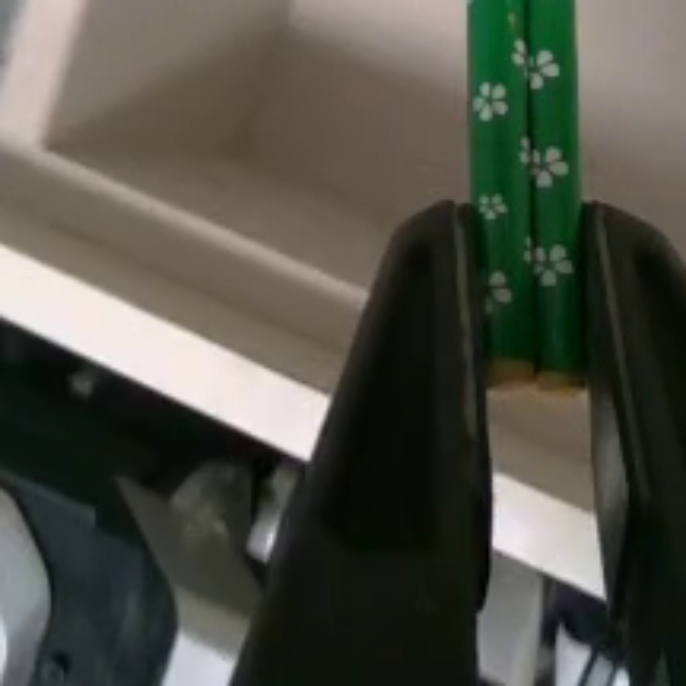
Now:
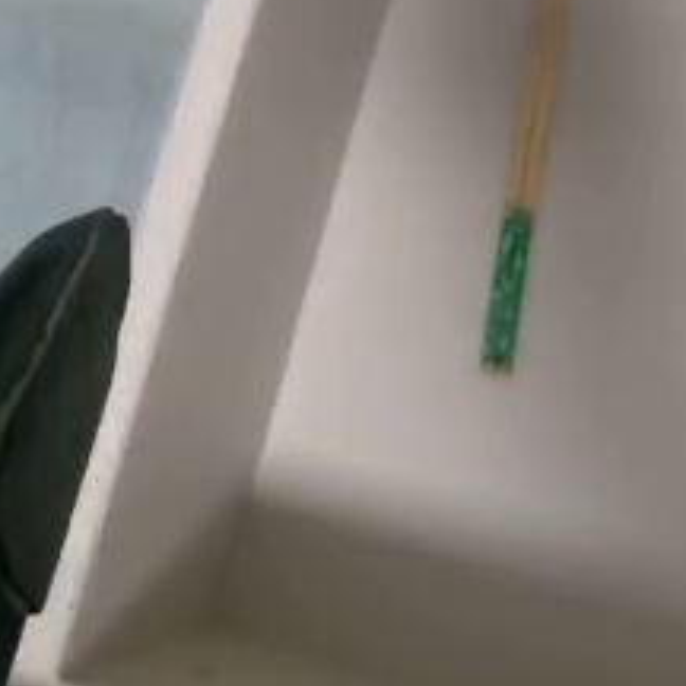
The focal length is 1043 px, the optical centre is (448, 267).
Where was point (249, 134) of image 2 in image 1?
out of view
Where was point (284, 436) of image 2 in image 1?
out of view
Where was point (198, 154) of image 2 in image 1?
out of view
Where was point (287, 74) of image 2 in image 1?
out of view
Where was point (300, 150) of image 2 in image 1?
out of view
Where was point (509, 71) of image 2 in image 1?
out of view
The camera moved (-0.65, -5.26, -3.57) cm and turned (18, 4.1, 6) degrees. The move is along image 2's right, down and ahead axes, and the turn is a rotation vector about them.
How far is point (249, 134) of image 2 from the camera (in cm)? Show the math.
Same point in image 1: out of view, so can't triangulate
Depth ≈ 38.5 cm
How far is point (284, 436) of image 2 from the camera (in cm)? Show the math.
Same point in image 1: out of view, so can't triangulate
Depth ≈ 46.9 cm
